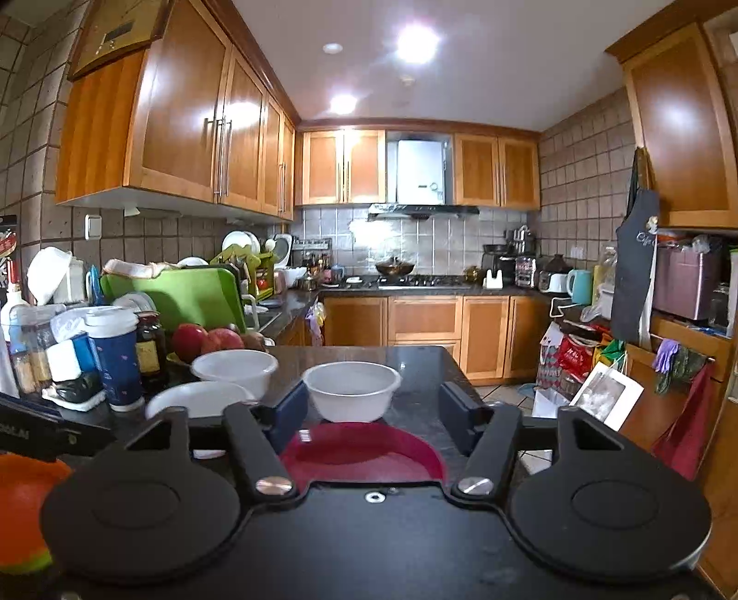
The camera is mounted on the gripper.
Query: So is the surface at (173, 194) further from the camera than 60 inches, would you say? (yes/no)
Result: No
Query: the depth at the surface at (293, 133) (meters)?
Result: Approximately 2.460 meters
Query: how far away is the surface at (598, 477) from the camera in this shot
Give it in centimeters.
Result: Approximately 5.1 centimeters
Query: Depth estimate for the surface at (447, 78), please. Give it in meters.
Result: Approximately 1.825 meters
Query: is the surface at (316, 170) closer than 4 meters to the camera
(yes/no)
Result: Yes
